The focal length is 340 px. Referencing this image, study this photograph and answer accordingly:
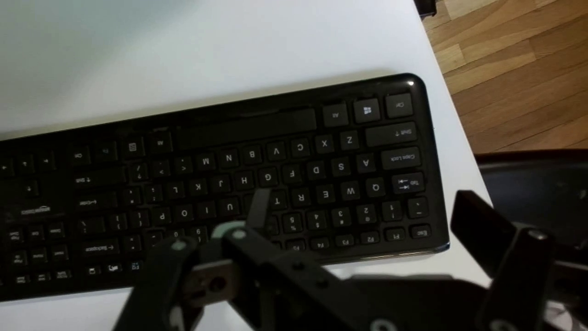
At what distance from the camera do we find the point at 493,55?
3.045 ft

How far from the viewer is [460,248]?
10.56 inches

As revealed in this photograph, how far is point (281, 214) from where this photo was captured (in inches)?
10.43

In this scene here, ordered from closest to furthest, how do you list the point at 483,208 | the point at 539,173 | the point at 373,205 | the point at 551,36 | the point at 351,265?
the point at 483,208, the point at 373,205, the point at 351,265, the point at 539,173, the point at 551,36

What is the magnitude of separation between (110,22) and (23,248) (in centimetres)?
20.7

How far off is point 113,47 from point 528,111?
103.1 cm

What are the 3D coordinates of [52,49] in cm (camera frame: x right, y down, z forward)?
(-21.2, -10.2, 29.2)

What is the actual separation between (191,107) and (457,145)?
21.9cm

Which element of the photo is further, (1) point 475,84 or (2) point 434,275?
(1) point 475,84

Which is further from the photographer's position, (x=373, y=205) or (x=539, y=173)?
(x=539, y=173)

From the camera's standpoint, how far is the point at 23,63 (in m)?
0.295

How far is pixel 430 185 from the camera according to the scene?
0.252m

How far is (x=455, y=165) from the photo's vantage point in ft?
0.872

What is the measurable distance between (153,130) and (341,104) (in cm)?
15.3

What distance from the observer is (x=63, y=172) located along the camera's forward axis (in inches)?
11.10

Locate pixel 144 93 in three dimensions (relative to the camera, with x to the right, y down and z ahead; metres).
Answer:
(-0.130, -0.063, 0.288)

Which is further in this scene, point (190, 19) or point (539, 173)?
point (539, 173)

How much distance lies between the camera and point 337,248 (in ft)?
0.856

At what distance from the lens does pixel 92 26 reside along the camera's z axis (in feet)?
0.946

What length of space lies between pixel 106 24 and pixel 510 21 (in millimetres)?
1010

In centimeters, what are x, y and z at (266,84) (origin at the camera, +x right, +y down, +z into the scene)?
(-2.5, -6.8, 27.7)

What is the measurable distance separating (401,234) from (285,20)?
0.192 metres

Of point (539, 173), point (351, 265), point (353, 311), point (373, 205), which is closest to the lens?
point (353, 311)
